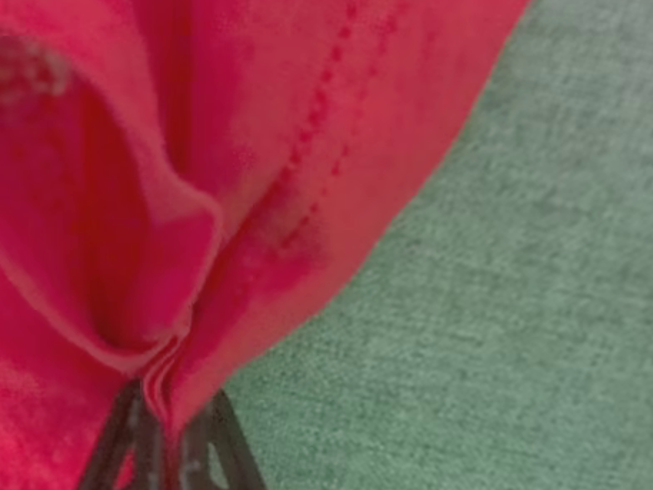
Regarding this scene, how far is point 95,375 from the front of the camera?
0.296ft

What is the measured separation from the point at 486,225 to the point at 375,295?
0.016 m

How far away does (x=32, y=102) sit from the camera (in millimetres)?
80

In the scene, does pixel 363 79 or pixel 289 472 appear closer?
pixel 363 79

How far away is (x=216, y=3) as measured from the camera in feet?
0.256

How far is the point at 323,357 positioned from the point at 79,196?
39 mm

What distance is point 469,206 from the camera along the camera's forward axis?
0.090 meters

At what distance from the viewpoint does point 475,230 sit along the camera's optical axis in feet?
0.300

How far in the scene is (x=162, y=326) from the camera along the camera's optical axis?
85mm

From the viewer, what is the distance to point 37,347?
8.9 centimetres

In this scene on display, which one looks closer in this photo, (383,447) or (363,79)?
(363,79)

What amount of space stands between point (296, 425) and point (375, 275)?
0.025 metres

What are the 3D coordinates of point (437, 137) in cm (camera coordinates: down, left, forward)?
(-1.2, -1.2, 8.5)

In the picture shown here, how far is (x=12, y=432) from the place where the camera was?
9.2 cm

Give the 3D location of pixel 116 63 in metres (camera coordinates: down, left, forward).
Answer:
(-0.020, 0.023, 0.075)

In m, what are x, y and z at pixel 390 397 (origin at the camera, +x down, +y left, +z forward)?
(0.021, -0.008, 0.099)

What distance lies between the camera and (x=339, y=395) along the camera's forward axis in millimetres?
99

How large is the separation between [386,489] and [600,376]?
3.2 cm

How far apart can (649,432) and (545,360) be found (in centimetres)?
1.8
